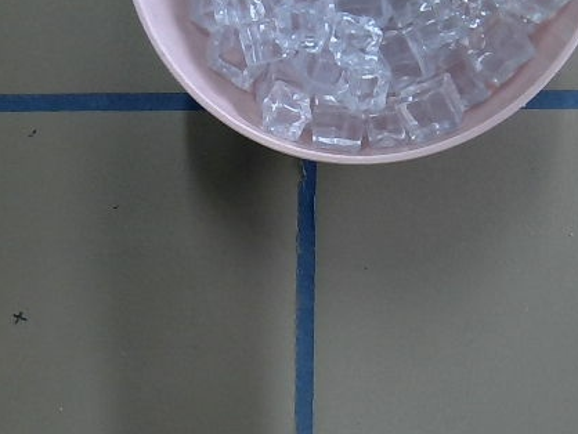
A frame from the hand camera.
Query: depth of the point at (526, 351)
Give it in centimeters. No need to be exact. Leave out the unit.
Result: 35
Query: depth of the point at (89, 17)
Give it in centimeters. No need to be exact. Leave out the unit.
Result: 38
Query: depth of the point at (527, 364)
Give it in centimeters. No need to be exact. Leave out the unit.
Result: 35
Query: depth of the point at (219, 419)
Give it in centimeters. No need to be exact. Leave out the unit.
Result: 36
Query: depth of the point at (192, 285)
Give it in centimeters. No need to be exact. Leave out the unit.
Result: 37
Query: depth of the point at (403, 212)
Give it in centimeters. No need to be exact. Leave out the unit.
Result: 36
